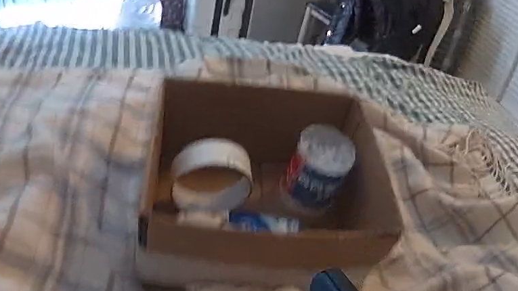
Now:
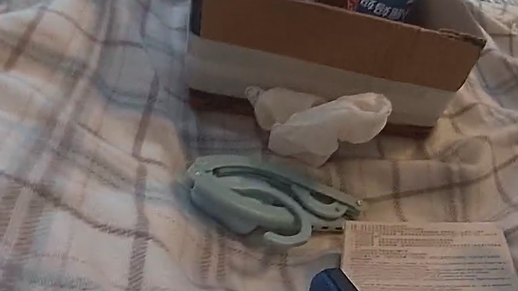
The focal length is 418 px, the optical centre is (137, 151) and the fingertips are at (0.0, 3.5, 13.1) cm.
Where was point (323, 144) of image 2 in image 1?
out of view
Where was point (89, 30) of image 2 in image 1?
[53, 227]
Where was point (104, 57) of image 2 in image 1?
[67, 254]
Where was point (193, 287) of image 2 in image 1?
out of view
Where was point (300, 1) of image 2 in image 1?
[233, 222]
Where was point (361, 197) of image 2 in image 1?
out of view
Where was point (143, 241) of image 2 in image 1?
out of view
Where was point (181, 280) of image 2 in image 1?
out of view
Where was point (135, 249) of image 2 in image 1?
out of view
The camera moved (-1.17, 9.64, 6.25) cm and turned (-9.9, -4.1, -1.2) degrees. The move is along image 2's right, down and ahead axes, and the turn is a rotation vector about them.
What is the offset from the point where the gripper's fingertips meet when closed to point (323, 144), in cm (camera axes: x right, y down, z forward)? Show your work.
In image 1: out of view, so can't triangulate
Depth ≈ 24.4 cm
Right of the camera ≈ 11.7 cm
Down from the camera ≈ -0.5 cm
Offset = (right, down, depth) − fingertips = (11.7, -0.5, 24.4) − (0.0, 3.5, 13.1) = (11.7, -4.0, 11.3) cm
Between the fingers? no
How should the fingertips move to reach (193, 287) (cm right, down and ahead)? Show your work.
In image 1: out of view, so can't triangulate
Depth ≈ 16.6 cm
Right of the camera ≈ 2.3 cm
Down from the camera ≈ 5.7 cm
Offset = (right, down, depth) − fingertips = (2.3, 5.7, 16.6) − (0.0, 3.5, 13.1) = (2.3, 2.2, 3.5) cm
Between the fingers? no
